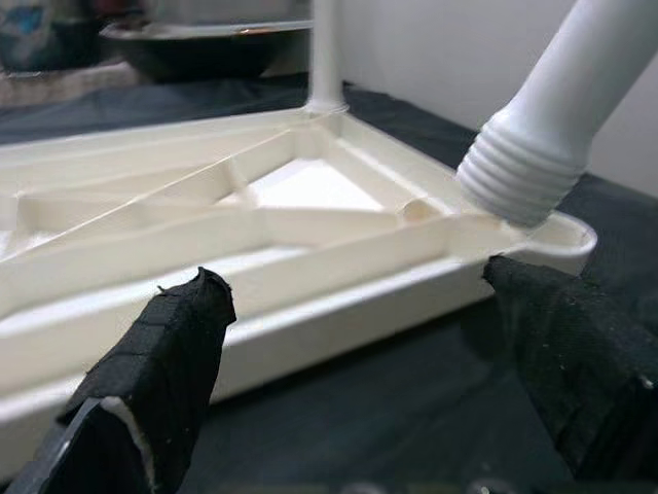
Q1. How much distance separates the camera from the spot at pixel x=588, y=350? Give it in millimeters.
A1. Measured from the camera, the spot at pixel x=588, y=350 is 69 mm away.

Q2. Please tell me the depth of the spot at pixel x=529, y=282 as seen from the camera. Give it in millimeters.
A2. The spot at pixel x=529, y=282 is at a depth of 88 mm.

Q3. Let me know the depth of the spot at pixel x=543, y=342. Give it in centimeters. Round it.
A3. From where the picture was taken, the spot at pixel x=543, y=342 is about 8 cm away.

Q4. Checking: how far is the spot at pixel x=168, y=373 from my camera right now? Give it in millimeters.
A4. The distance between the lens and the spot at pixel x=168, y=373 is 68 mm.

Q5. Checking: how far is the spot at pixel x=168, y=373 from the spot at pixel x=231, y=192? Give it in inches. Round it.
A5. The spot at pixel x=168, y=373 and the spot at pixel x=231, y=192 sit about 11 in from each other.

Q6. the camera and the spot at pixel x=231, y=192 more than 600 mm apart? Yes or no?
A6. no

